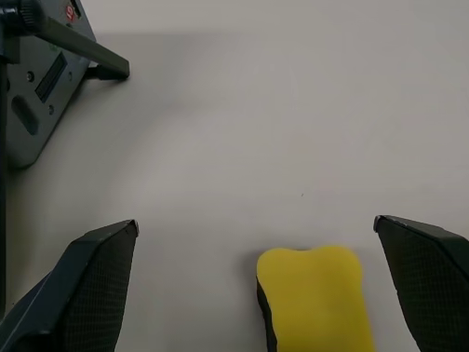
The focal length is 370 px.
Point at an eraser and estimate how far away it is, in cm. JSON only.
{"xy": [320, 326], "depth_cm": 11.7}
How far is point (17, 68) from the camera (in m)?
0.161
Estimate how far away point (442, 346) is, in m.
0.073
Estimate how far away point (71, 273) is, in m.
0.067
